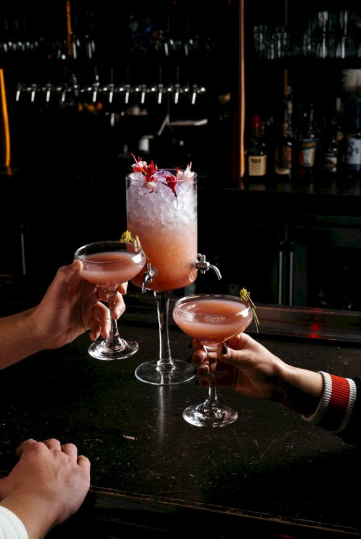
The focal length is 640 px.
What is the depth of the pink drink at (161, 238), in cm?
152.1
